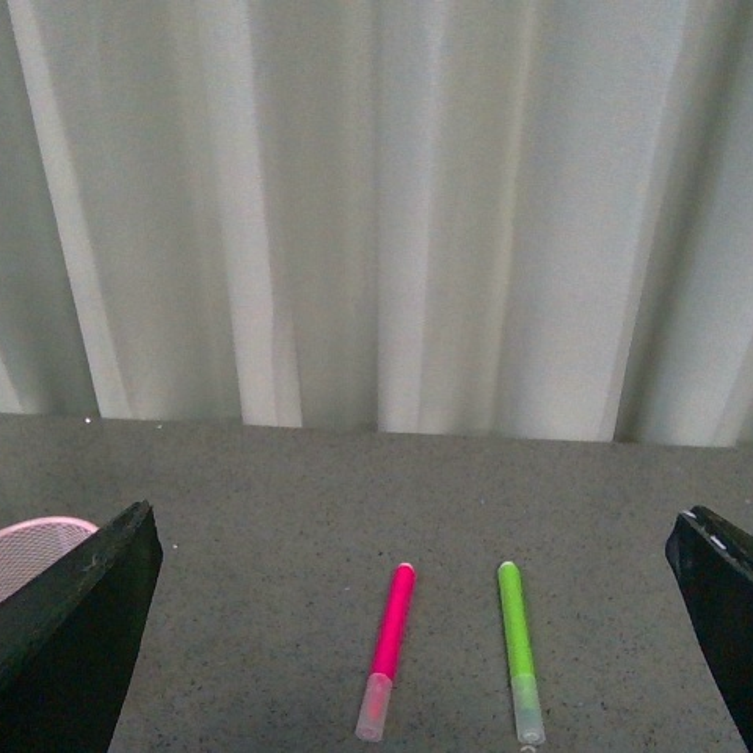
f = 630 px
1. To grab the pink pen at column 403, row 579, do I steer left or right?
I'm going with right.
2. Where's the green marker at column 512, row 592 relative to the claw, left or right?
I'd say right.
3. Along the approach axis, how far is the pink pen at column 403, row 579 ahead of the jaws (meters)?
0.246 m in the pointing direction.
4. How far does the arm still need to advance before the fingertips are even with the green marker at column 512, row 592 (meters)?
Something like 0.233 m.
